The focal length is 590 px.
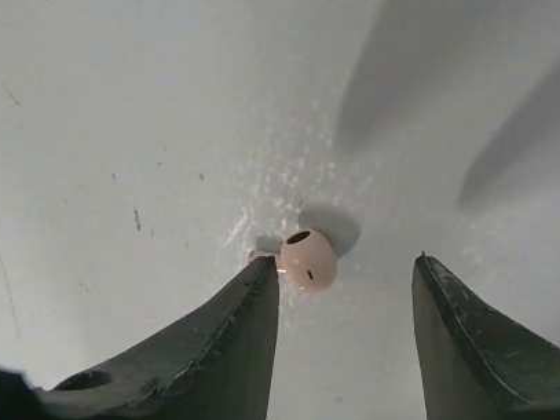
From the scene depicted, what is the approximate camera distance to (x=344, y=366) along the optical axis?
21.8cm

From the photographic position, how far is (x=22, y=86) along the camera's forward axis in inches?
7.14

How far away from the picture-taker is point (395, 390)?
0.215 meters

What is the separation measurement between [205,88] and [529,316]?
0.359 ft

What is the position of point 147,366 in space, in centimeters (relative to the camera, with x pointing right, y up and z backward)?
(-1.7, -2.1, -8.1)

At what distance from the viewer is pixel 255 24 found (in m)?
0.135

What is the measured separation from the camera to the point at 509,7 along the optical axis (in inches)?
4.31

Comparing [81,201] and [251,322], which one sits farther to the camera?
[81,201]

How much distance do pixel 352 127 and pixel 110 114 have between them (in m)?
0.073

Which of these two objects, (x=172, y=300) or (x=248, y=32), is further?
(x=172, y=300)

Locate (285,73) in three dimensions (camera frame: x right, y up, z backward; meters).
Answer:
(0.002, 0.032, -0.141)

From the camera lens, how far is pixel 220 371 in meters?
0.082

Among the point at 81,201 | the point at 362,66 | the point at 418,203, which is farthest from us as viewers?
the point at 81,201

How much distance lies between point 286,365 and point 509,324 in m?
0.148

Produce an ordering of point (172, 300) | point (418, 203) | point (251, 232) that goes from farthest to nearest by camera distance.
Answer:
point (172, 300), point (251, 232), point (418, 203)

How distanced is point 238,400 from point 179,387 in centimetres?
2.5

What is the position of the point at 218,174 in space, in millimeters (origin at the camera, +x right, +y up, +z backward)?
(-17, 10, -174)

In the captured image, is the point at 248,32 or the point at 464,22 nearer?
the point at 464,22

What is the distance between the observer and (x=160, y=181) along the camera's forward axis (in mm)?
186

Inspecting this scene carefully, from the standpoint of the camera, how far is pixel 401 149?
0.466 ft

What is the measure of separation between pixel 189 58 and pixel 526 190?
89mm

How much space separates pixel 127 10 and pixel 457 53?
0.080 m

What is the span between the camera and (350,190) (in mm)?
158
